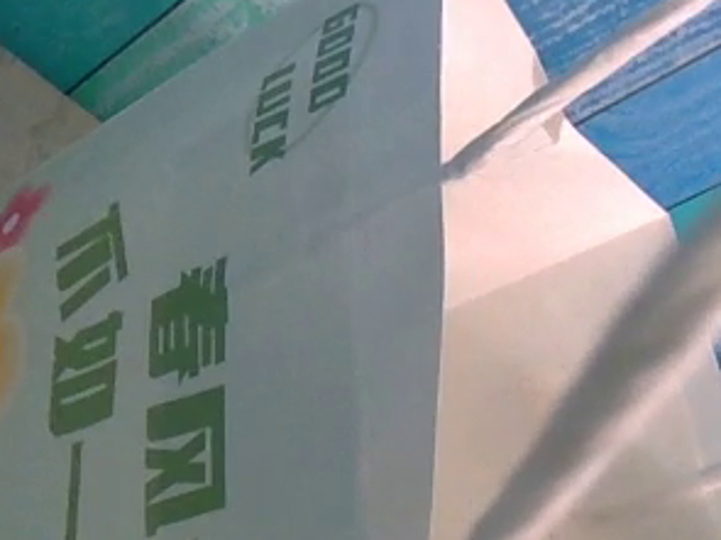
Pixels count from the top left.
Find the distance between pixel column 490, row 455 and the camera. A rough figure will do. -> approx. 24 centimetres
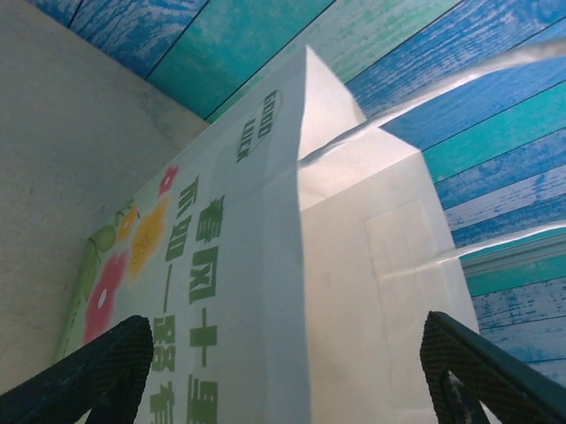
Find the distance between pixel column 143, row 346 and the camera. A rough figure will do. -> approx. 9 centimetres
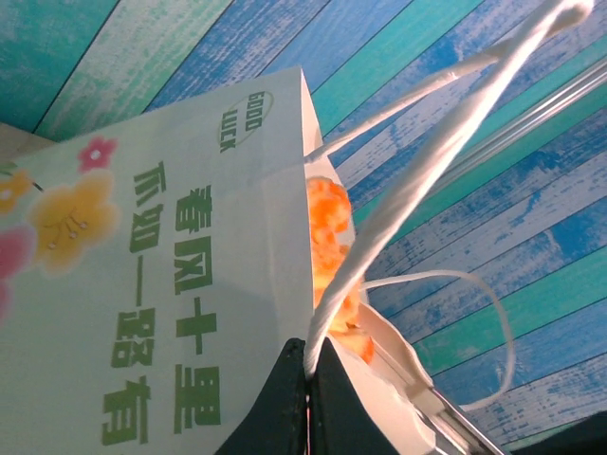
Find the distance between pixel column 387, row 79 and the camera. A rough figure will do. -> approx. 62 centimetres
